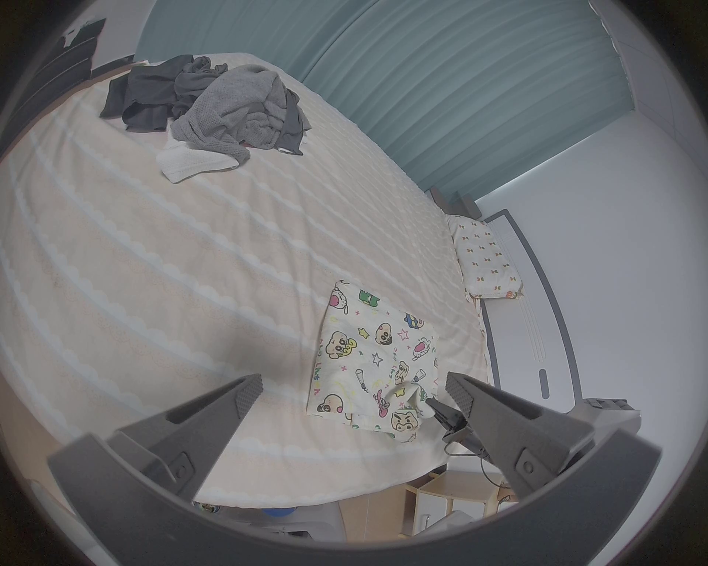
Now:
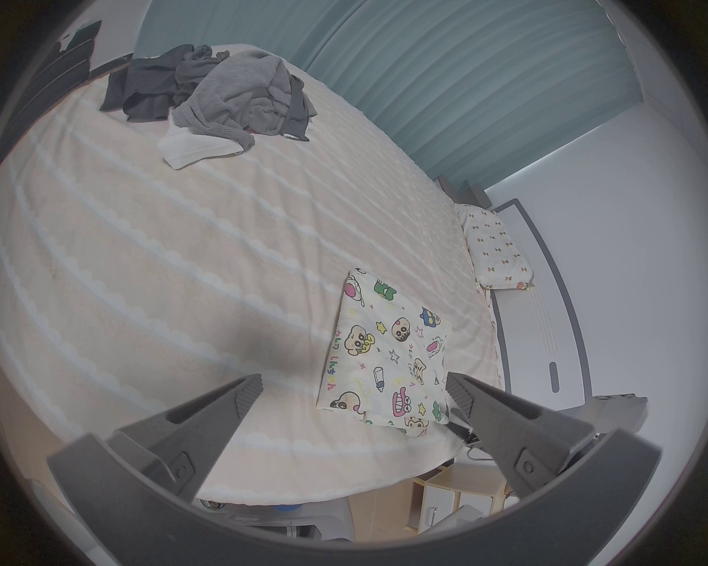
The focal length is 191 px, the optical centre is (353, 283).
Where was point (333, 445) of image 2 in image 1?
[322, 450]
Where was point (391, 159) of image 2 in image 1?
[383, 172]
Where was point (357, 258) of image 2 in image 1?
[346, 271]
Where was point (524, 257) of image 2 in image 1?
[514, 267]
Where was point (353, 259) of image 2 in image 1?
[343, 272]
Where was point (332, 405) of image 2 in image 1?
[319, 409]
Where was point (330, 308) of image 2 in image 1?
[320, 320]
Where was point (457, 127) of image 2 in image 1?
[449, 139]
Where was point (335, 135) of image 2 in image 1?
[329, 149]
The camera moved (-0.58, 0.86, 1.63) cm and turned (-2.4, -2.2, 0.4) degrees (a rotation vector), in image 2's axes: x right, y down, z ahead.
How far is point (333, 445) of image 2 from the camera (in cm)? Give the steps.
Same point in image 1: (322, 450)
Lens distortion: too large to triangulate
Estimated depth ≈ 21.1 cm
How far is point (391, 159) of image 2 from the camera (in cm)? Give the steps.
Same point in image 1: (383, 172)
Lens distortion: too large to triangulate
Estimated depth ≈ 77.2 cm
